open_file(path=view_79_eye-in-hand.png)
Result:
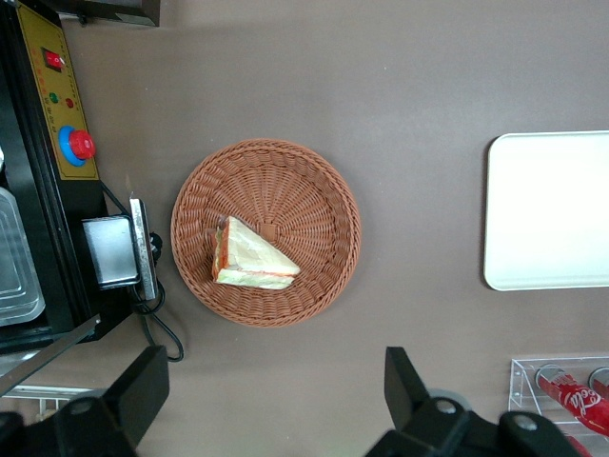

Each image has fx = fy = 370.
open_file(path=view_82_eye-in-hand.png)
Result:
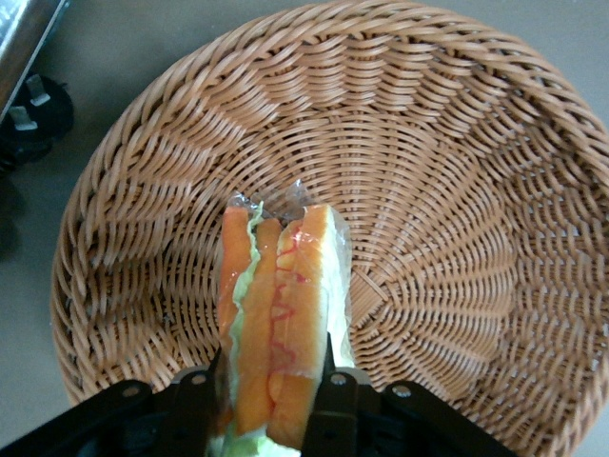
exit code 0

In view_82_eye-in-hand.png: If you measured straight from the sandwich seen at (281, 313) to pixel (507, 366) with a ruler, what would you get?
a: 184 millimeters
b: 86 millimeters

a

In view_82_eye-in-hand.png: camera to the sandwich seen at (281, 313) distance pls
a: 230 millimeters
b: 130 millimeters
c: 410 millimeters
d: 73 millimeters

b

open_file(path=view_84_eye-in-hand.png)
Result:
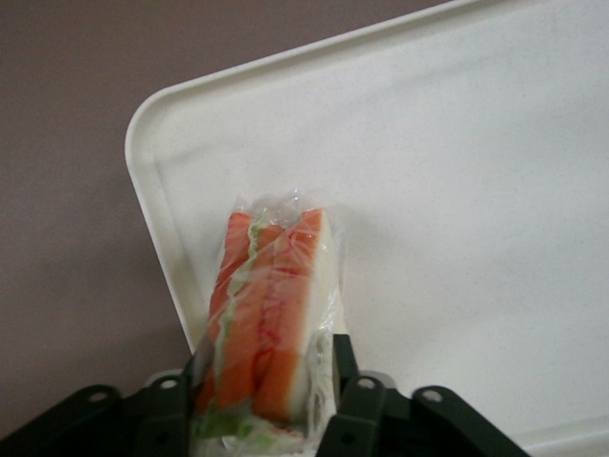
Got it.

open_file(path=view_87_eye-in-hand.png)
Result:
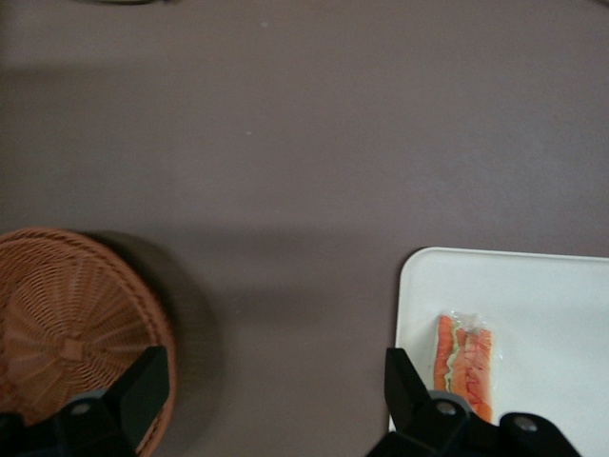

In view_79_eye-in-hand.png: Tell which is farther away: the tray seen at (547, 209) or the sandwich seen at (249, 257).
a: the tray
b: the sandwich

a

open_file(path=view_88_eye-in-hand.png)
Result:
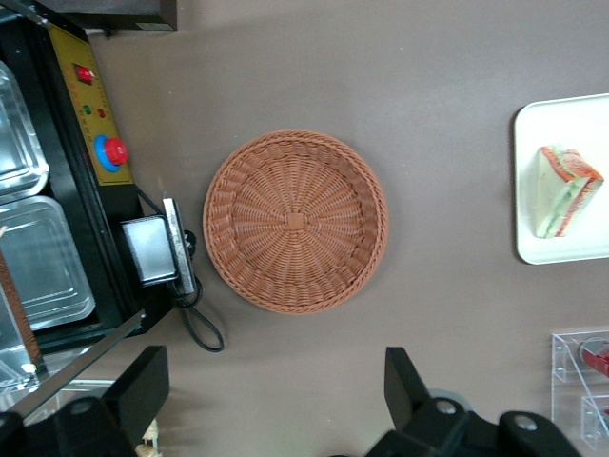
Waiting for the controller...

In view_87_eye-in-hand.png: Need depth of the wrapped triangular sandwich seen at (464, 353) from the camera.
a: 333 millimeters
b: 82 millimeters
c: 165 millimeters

a

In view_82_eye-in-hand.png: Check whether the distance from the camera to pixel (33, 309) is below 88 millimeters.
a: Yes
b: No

b

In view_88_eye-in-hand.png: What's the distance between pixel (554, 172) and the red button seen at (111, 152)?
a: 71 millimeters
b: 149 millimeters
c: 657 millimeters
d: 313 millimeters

c

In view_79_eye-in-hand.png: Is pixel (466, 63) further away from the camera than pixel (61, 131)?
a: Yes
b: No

a

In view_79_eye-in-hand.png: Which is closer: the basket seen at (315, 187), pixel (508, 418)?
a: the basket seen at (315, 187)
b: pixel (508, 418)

b

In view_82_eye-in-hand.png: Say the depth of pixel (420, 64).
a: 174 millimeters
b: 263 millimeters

a

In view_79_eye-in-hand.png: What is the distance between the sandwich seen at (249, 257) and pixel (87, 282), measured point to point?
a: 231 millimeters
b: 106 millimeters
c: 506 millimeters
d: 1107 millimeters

a

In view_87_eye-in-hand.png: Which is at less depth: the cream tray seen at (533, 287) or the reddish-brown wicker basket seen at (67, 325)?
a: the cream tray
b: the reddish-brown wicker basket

a

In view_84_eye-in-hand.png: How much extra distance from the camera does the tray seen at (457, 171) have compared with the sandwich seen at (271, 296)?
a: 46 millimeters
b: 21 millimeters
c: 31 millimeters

a

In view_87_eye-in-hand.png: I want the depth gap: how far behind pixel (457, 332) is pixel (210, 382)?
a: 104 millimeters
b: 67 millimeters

b

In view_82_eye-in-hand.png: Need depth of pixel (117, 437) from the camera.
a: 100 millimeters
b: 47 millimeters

a

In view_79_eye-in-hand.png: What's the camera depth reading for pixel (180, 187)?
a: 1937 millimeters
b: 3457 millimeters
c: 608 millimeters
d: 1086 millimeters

c

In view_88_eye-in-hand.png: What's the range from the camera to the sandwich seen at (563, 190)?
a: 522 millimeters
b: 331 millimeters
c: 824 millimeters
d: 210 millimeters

a

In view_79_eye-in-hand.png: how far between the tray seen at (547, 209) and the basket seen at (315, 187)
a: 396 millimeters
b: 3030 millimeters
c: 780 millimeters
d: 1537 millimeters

a

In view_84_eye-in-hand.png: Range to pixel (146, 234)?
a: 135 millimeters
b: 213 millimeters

b

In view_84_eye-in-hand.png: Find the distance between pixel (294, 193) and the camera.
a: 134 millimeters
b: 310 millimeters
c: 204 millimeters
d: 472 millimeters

c

